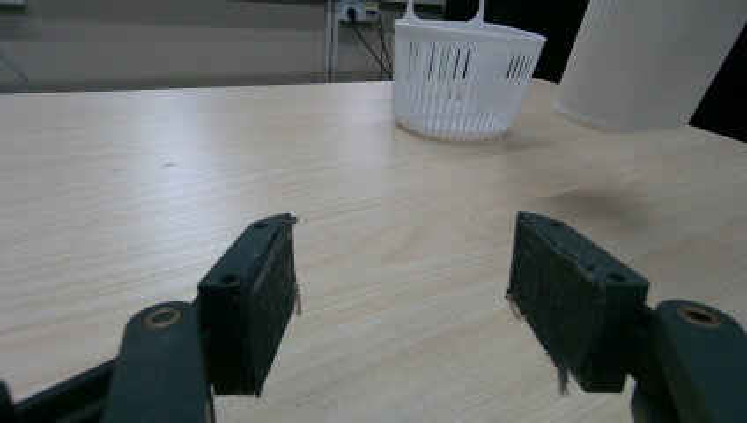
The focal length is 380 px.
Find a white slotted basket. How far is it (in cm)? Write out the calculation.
Pixel: (462, 80)
Endpoints: (394, 68), (533, 72)
Apparent size = √((533 - 394)² + (72 - 68)²) = 139 px
Physical size ≈ 12.7 cm
Distance = focal length · physical size / apparent size = 380 · 12.7 / 139 = 34.7 cm
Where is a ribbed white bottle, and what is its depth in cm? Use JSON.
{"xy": [647, 60], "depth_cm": 22.7}
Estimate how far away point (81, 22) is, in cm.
116.6
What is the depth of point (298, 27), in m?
1.480
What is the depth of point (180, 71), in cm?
135.3
